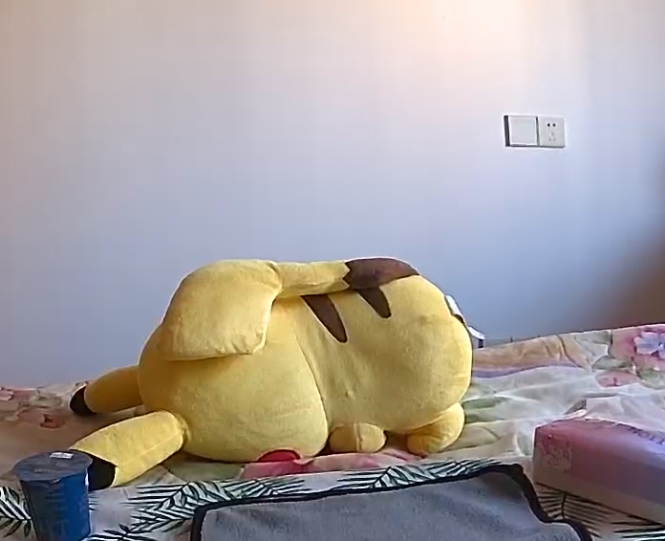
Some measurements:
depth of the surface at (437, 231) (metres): 1.87
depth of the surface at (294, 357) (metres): 0.79
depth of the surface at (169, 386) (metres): 0.75
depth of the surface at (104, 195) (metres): 1.76
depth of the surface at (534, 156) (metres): 1.87
